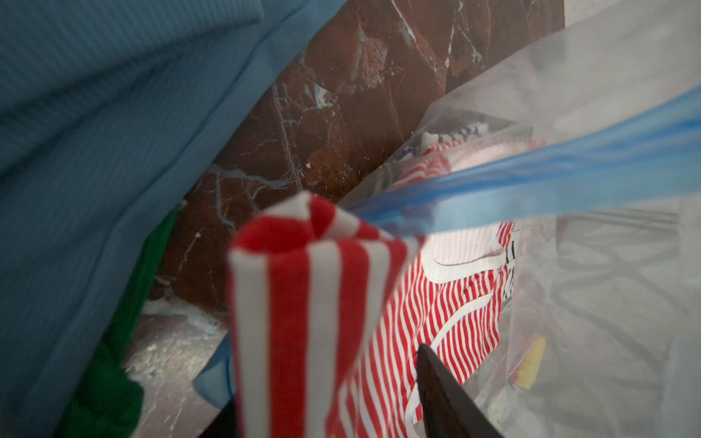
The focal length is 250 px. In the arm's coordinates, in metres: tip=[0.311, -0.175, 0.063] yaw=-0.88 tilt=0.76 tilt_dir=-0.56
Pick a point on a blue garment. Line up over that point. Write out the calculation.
Blue garment: pixel (132, 84)
Where the gripper would land: (285, 299)
Offset right in the picture ≈ -0.049 m
Offset up in the picture ≈ 0.088 m
Picture right, in the arm's axes = (cos(yaw), sin(yaw)) = (cos(-0.88), sin(-0.88)) = (0.637, -0.771)
Picture up, in the arm's axes = (-sin(yaw), cos(yaw)) = (0.771, 0.637)
Move = offset right * picture right + offset up * picture up = -0.049 * (0.637, -0.771) + 0.088 * (0.771, 0.637) = (0.037, 0.094) m
New position = tip + move = (0.311, -0.175) + (0.037, 0.094) = (0.348, -0.081) m
Length of the move = sqrt(0.037^2 + 0.094^2) = 0.101 m
Lined up to begin with (within 0.02 m)? 0.101 >= 0.02, so no
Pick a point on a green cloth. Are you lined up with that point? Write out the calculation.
Green cloth: pixel (103, 409)
Where the gripper would land: (285, 299)
Offset right in the picture ≈ -0.070 m
Offset up in the picture ≈ 0.002 m
Picture right, in the arm's axes = (cos(yaw), sin(yaw)) = (cos(-0.88), sin(-0.88)) = (0.637, -0.771)
Picture up, in the arm's axes = (-sin(yaw), cos(yaw)) = (0.771, 0.637)
Move = offset right * picture right + offset up * picture up = -0.070 * (0.637, -0.771) + 0.002 * (0.771, 0.637) = (-0.043, 0.055) m
New position = tip + move = (0.311, -0.175) + (-0.043, 0.055) = (0.268, -0.120) m
Length of the move = sqrt((-0.043)^2 + 0.055^2) = 0.070 m
Lined up (within 0.02 m)? 0.070 >= 0.02, so no
